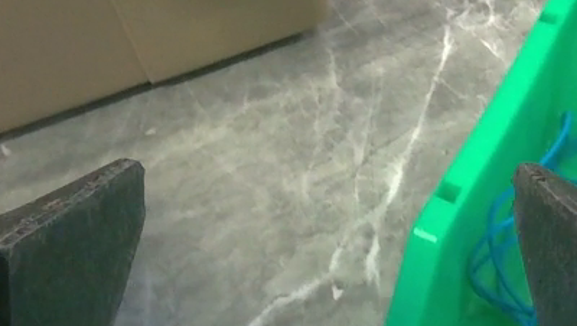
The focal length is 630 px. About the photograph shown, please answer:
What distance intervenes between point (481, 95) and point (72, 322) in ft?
0.800

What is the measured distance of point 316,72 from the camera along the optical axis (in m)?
0.340

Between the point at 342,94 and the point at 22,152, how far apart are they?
16.9 cm

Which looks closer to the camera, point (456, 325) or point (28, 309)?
point (28, 309)

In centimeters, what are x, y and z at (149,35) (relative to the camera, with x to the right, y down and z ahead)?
(-6.9, -6.4, 31.5)

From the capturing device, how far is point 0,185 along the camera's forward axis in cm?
32.8

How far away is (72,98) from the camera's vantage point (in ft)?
1.097

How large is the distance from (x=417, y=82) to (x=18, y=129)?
21.5 centimetres

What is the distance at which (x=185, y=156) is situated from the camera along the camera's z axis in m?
0.319

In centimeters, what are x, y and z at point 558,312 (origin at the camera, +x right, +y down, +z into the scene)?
(5.1, 2.8, 11.6)

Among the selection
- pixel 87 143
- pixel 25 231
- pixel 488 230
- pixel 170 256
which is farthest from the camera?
pixel 87 143

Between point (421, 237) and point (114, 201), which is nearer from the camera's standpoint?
point (114, 201)

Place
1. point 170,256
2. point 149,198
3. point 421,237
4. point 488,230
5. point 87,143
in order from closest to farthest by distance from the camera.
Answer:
point 421,237
point 488,230
point 170,256
point 149,198
point 87,143

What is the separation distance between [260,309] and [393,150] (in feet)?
0.316

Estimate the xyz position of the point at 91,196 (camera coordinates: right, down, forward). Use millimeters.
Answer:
(-37, 6, 124)

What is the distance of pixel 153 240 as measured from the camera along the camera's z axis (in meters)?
0.293

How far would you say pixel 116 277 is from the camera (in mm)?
137

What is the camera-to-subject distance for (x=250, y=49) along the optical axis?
1.174 ft

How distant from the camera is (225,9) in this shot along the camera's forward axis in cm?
31.7

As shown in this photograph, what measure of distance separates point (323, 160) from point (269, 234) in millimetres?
45

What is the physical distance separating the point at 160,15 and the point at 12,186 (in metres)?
0.113

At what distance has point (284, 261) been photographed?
0.898 ft

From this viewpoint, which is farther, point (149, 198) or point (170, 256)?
point (149, 198)
